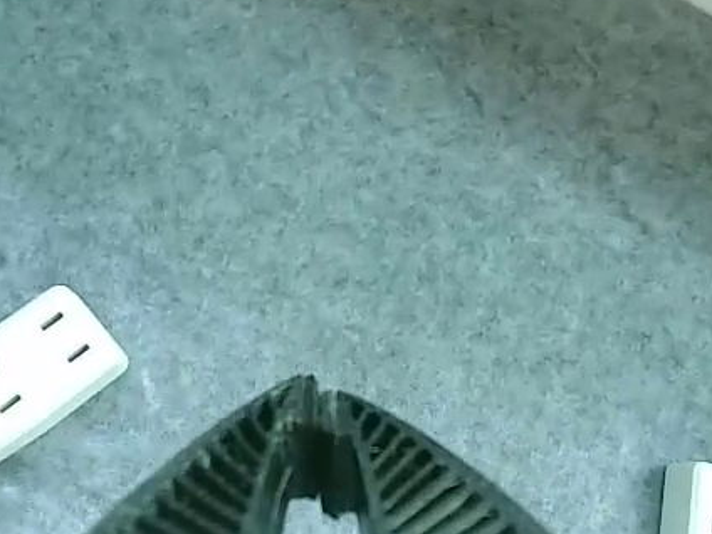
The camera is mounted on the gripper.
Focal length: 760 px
The 3D distance between the point at (282, 113) and the point at (523, 111) comes to 9.6 centimeters.
In the comparison between the point at (101, 432) and the point at (523, 111), the closer to the camera is the point at (101, 432).
From where the picture was taken, the point at (632, 157) is about 30.4 centimeters away.
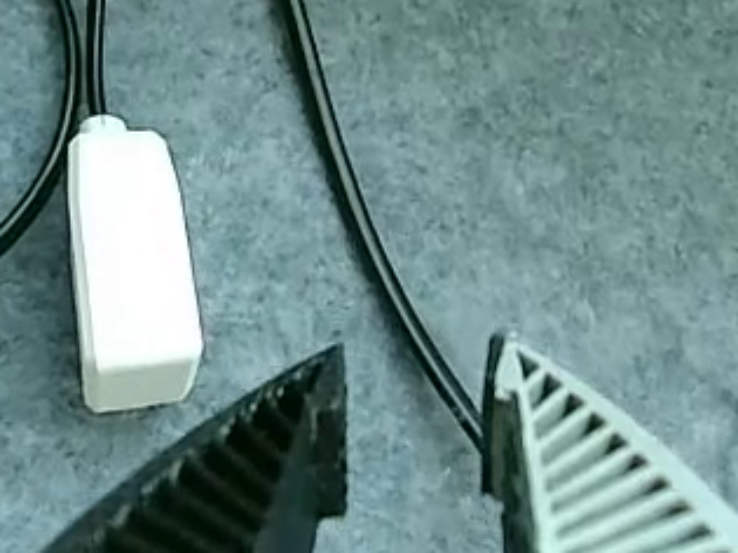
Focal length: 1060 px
The 3D distance between the point at (59, 249) and the point at (708, 343) comes to 15.2 centimeters.
In the comparison between the point at (680, 427) and the point at (176, 214), the closer to the camera is the point at (176, 214).
From where the picture was taken, the point at (708, 343) is about 25.6 centimeters away.
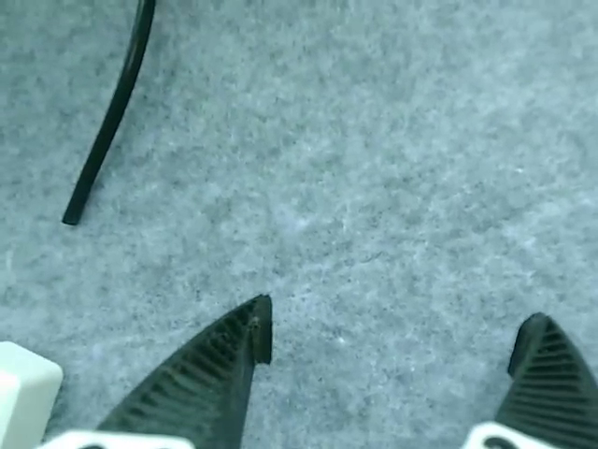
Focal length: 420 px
The 3D distance between the point at (26, 198) and the point at (329, 304) comes to 12.3 centimeters.
In the comparison between the point at (440, 224) and the point at (26, 198), the closer to the camera is the point at (440, 224).
From where the picture was taken, the point at (329, 304) is about 13.6 centimeters away.
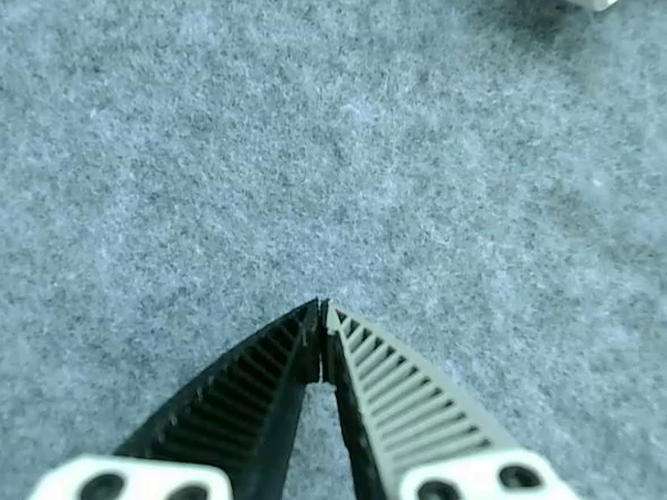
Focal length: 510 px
The 3D distance between the point at (209, 242) and the point at (246, 23) comes to 5.8 centimeters.
From where the picture was taken, the point at (286, 61) is about 13.4 centimeters away.
